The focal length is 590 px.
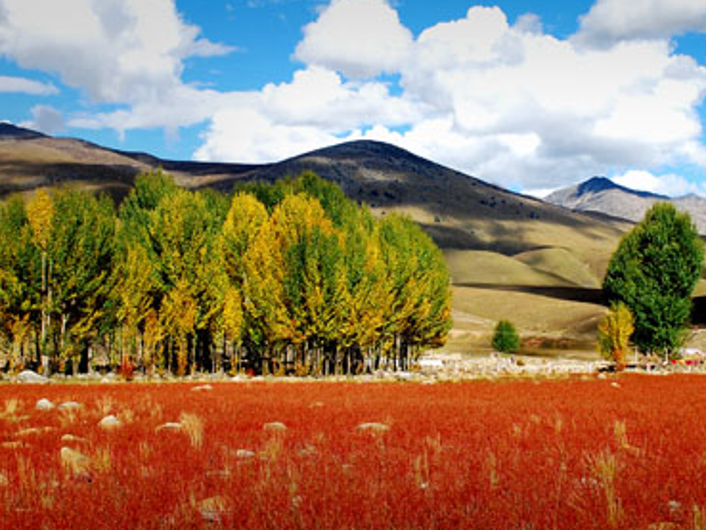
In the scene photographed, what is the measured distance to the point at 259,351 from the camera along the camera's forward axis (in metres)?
45.0

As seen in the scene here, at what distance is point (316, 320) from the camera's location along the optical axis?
36490 millimetres

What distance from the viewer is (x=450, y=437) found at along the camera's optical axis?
1114 centimetres

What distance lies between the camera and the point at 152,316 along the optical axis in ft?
128

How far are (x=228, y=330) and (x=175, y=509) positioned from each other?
34.7m

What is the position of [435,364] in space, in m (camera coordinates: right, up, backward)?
(9.12, -10.99, -64.25)

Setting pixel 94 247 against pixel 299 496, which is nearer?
pixel 299 496

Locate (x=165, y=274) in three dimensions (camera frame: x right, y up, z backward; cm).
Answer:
(-1251, -67, -4018)

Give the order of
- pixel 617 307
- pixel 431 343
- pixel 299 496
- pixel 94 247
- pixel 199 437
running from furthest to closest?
pixel 431 343 → pixel 617 307 → pixel 94 247 → pixel 199 437 → pixel 299 496

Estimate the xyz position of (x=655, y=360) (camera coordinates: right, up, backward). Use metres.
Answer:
(30.00, -9.51, -56.67)

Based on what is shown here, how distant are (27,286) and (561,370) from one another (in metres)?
38.6

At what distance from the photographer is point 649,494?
614cm

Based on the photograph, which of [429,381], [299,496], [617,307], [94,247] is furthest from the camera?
[617,307]

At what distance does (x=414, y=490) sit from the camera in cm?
652

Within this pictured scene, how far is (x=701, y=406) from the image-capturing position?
16.2m

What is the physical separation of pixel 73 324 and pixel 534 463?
1469 inches

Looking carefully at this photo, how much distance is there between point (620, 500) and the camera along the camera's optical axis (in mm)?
5777

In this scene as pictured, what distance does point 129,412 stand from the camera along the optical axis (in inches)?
584

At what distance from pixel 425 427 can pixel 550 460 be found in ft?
13.9

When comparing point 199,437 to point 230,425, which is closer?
point 199,437

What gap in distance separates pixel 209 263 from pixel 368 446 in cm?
3230

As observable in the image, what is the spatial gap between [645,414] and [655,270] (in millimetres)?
38257
